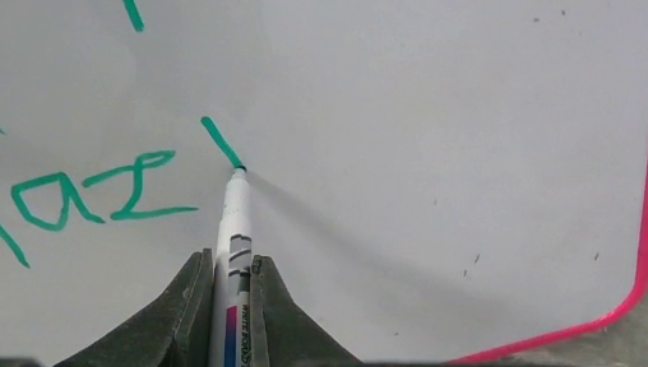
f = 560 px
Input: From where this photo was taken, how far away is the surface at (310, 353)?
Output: 83 mm
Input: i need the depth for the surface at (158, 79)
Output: 165 mm
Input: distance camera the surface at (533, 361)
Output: 285 mm
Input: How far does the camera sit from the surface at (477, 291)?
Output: 239 mm
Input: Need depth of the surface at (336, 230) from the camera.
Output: 208 mm
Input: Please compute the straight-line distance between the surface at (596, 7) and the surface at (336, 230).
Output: 109 mm
